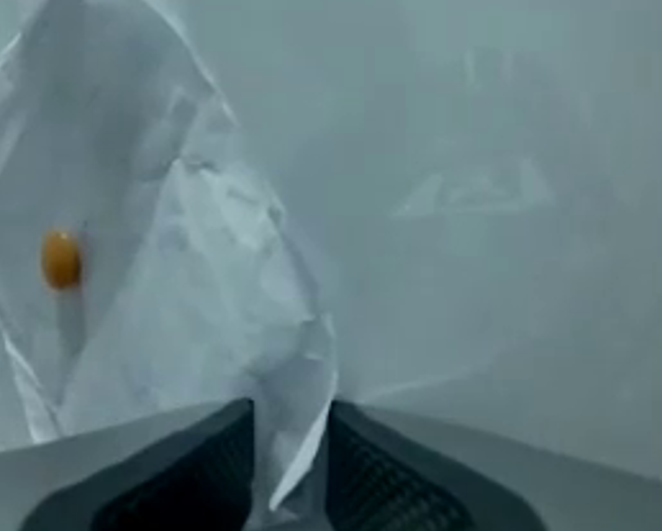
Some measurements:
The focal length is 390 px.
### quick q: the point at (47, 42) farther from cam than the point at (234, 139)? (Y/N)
Y

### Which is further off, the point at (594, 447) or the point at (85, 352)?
The point at (85, 352)

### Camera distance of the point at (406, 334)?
10.0 cm

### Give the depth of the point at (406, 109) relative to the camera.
9.5 cm

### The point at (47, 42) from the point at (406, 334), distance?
21.9 cm

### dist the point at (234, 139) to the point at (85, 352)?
12.5 cm

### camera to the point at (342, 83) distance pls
10.2 cm

